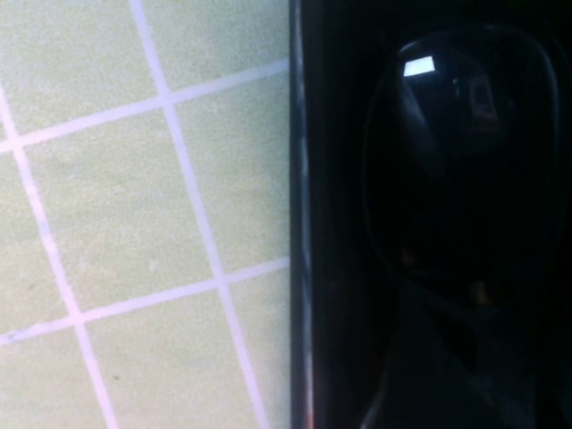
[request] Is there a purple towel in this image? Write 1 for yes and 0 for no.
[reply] 0
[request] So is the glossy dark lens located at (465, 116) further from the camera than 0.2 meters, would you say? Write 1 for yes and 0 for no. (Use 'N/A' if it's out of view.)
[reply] 0
